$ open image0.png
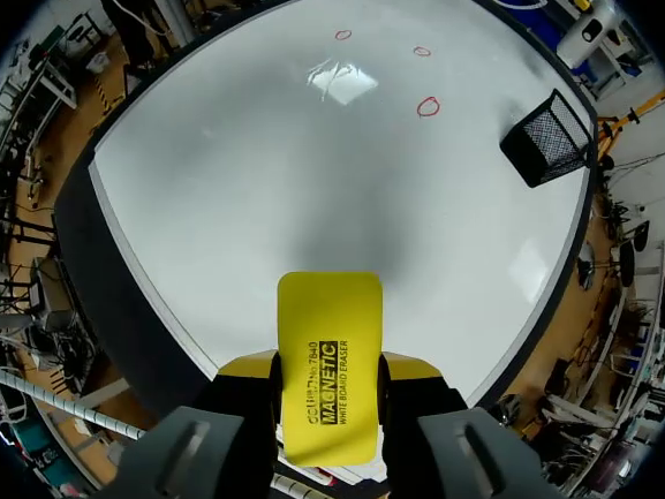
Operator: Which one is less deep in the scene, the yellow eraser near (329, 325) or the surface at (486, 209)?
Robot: The yellow eraser near (329, 325)
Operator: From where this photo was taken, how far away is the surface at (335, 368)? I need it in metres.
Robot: 0.095 m
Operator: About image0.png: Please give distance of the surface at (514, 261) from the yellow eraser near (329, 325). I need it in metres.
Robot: 0.233 m
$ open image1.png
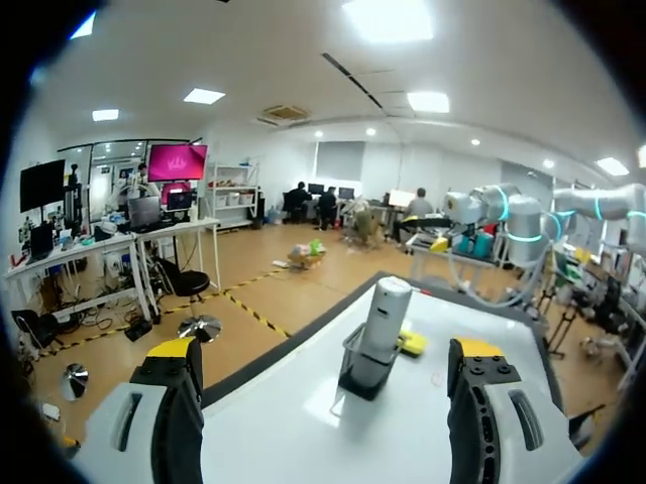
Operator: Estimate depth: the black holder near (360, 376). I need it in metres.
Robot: 0.280 m
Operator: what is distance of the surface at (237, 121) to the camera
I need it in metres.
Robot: 4.018 m
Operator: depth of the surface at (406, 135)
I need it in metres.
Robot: 4.055 m
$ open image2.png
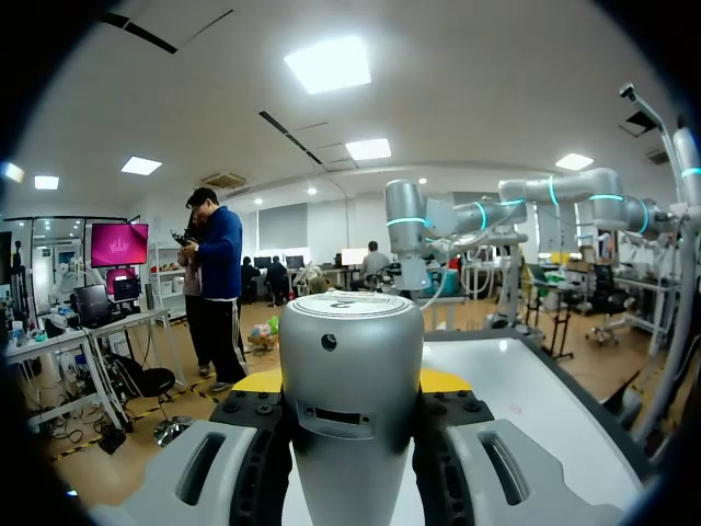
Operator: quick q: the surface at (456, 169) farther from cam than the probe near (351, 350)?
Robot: Yes
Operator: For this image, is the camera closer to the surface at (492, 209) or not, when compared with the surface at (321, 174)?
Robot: Yes
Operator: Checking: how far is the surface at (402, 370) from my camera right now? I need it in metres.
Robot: 0.069 m
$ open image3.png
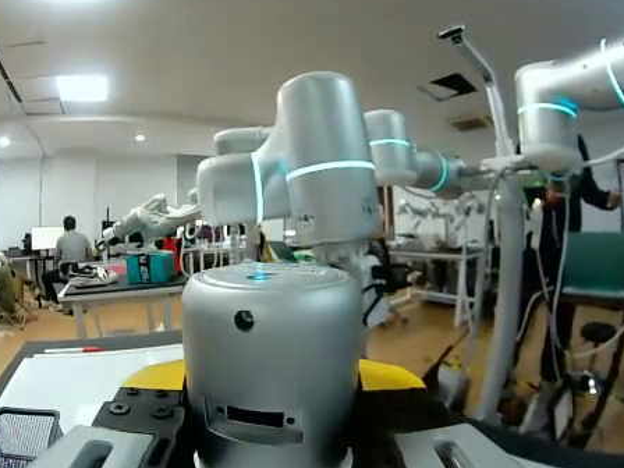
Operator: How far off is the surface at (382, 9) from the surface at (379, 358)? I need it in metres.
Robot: 2.711 m
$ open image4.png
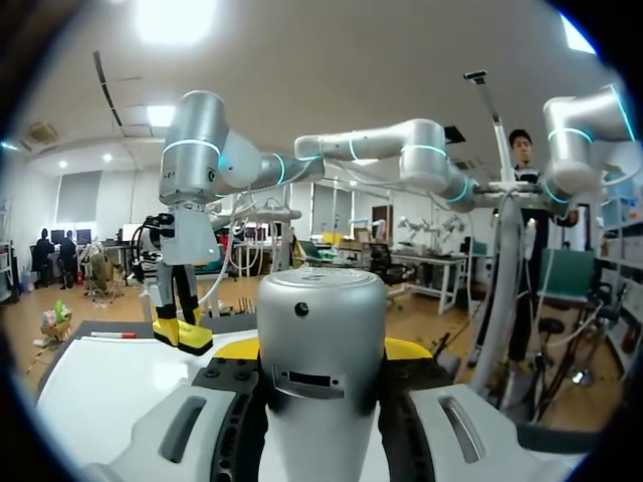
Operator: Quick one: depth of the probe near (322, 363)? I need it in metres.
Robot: 0.064 m
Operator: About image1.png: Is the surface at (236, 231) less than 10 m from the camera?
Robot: Yes
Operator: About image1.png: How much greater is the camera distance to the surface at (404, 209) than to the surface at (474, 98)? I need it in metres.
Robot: 2.758 m
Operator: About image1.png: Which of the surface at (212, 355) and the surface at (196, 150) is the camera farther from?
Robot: The surface at (196, 150)
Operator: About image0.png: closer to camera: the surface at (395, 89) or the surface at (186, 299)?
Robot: The surface at (186, 299)
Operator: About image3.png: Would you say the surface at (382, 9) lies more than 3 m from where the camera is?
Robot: No
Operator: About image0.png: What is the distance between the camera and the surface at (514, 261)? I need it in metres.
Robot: 0.212 m
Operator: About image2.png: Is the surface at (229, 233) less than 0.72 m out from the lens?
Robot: No
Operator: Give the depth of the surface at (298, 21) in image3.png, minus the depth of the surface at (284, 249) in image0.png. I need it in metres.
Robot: 1.694 m
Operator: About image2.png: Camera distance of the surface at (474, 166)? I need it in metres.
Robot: 3.426 m
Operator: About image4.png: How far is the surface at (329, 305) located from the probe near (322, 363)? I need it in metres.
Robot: 0.021 m
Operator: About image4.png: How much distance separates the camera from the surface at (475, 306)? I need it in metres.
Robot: 2.251 m
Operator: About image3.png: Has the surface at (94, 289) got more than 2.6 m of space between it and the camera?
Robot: No
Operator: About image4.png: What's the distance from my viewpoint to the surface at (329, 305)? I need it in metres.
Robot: 0.064 m
